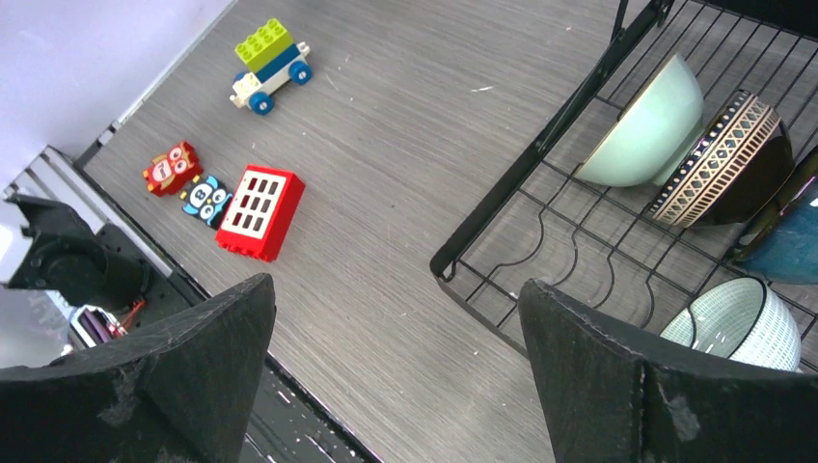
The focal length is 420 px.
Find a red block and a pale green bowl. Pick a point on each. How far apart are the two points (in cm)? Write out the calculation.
Red block: pixel (259, 212), depth ≈ 45.3 cm
Pale green bowl: pixel (646, 125), depth ≈ 30.1 cm
Offset across the image ≈ 33.9 cm
Depth offset = 45.3 − 30.1 = 15.2 cm
Straight-line distance = √(offset across the image² + depth offset²) = √(33.9² + 15.2²) = 37.2 cm
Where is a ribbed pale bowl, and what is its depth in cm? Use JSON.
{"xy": [738, 323], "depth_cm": 30.3}
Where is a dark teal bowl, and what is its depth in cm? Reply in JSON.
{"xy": [786, 241], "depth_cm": 26.3}
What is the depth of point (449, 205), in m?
0.438
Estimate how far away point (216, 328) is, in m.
0.102
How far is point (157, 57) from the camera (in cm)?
65.6
